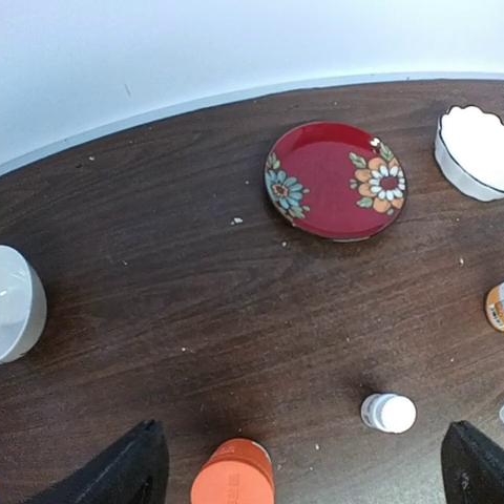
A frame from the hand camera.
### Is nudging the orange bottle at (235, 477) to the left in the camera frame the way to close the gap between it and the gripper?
no

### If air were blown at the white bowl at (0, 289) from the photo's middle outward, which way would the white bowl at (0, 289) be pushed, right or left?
left

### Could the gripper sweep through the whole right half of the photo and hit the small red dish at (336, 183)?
yes

